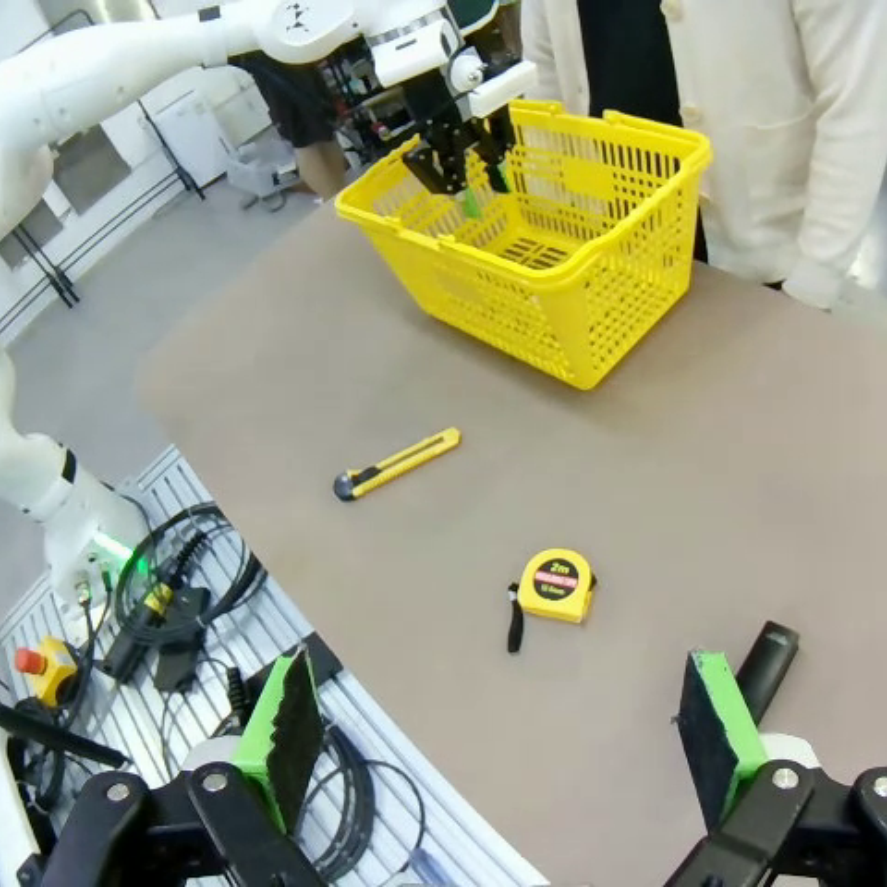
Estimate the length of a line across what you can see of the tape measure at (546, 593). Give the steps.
Actual size ≈ 7.6 cm
Opposite edges: (512, 609), (592, 572)
Apparent size = √((592 − 512)² + (609 − 572)²) = 88 px
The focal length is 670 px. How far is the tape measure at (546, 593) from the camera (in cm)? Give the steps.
Depth = focal length × actual size ÷ apparent size = 670 × 7.6 ÷ 88 = 57.9 cm
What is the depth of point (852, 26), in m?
0.50
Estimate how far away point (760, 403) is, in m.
0.61
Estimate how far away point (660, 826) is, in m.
0.42
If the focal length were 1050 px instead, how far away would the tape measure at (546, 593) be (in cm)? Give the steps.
Depth = focal length × actual size ÷ apparent size = 1050 × 7.6 ÷ 88 = 90.7 cm
